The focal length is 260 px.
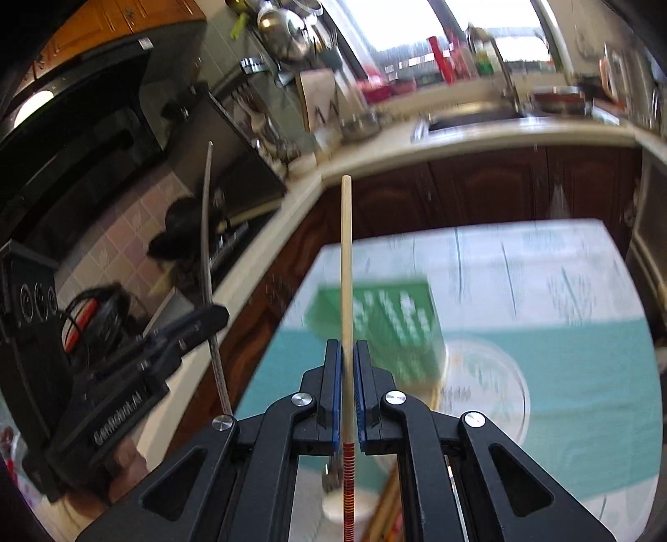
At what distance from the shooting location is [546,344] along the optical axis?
0.251m

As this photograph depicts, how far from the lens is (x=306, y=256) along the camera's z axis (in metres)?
0.779

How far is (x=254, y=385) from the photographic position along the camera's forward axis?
429mm

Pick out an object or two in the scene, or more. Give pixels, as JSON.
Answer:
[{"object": "green holder", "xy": [392, 321]}, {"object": "light wooden chopstick", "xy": [346, 267]}]

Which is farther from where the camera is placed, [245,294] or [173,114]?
[173,114]

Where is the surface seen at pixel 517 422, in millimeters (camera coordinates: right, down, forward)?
(197, 154, 212)

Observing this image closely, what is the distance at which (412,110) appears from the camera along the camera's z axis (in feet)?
3.196

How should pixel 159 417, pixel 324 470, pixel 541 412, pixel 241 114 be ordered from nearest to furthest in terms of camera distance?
pixel 541 412
pixel 324 470
pixel 159 417
pixel 241 114

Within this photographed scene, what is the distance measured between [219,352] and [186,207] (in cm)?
74.3

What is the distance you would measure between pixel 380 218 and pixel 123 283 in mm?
1003

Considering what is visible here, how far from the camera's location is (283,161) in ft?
3.211

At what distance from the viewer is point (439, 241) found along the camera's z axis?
1.575 ft

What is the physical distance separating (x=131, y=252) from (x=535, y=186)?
1.416m

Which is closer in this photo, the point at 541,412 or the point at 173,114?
the point at 541,412

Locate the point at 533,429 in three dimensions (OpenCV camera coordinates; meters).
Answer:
(0.213, 0.159, 0.195)

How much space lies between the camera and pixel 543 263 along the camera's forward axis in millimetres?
329

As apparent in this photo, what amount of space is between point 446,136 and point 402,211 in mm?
304

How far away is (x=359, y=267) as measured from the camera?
0.536 metres
